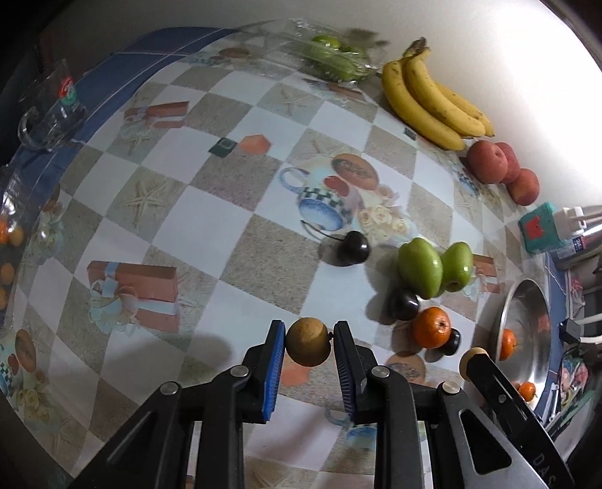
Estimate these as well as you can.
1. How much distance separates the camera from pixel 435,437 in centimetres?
About 4.8 cm.
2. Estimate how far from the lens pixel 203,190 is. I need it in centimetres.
About 18.8 cm.
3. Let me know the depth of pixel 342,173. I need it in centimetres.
About 22.4 cm.
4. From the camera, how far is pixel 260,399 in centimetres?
About 6.5 cm.
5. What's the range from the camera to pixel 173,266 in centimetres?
About 16.2 cm.
